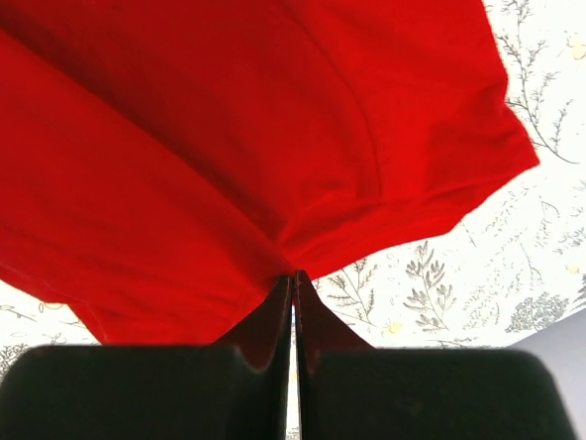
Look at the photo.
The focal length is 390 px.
which one closer to camera, the surface at <435, 102> or the surface at <537, 301>?
surface at <435, 102>
Distance of the surface at <557, 430> relative to the surface at <399, 115> (millimeters)? Number only.
159
Depth estimate for the surface at <485, 179>, please. Answer in millimeters. Number only.
185
Where along the depth axis is the surface at <65, 51>, counting from the camera (millimeters)? Number only.
134
Which one is farther, camera-wise: the surface at <399, 115> or the surface at <557, 430>?
surface at <399, 115>
Estimate the distance that separates the surface at <537, 301> and the surface at <65, 51>. Answer in millimeters. Number only.
359
